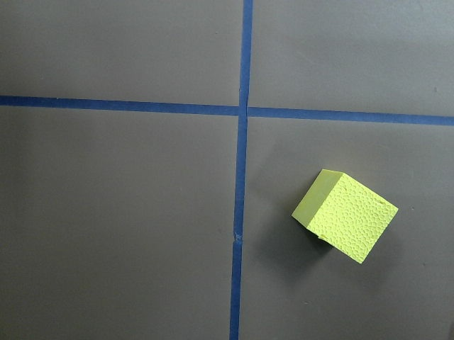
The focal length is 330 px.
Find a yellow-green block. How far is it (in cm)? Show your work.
Location: (345, 214)
Edge pixels: (309, 190), (379, 237)
Apparent size = sqrt((379 - 309)^2 + (237 - 190)^2) = 84 px
True size: about 7.9 cm
Depth = focal length * true size / apparent size = 330 * 7.9 / 84 = 31.0 cm
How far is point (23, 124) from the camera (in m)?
0.333
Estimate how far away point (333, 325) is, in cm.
36.2
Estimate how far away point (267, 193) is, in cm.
35.0
